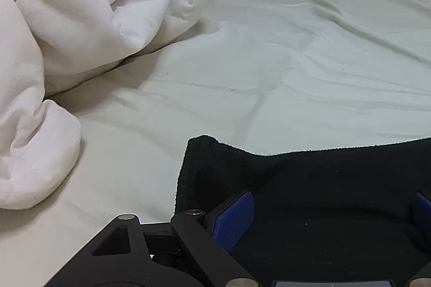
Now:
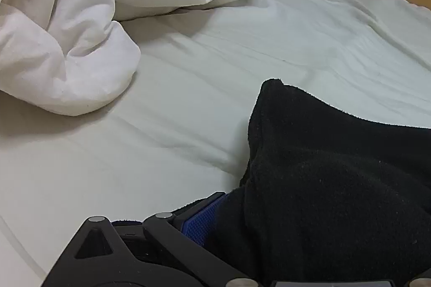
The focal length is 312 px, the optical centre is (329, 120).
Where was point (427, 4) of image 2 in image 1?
out of view
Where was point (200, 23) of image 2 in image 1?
[148, 69]
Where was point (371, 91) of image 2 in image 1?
[333, 98]
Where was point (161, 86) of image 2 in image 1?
[105, 154]
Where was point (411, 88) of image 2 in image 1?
[382, 82]
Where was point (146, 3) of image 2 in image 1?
[80, 69]
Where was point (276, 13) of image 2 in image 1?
[227, 35]
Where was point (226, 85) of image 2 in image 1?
[169, 135]
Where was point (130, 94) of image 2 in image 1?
[77, 171]
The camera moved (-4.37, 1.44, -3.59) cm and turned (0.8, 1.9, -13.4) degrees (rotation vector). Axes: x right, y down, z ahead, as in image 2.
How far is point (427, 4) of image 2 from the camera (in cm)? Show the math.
Match in image 1: out of view, so can't triangulate
Estimated depth ≈ 86.8 cm
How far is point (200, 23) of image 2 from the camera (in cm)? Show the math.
Match in image 1: (148, 69)
Lens distortion: too large to triangulate
Estimated depth ≈ 33.0 cm
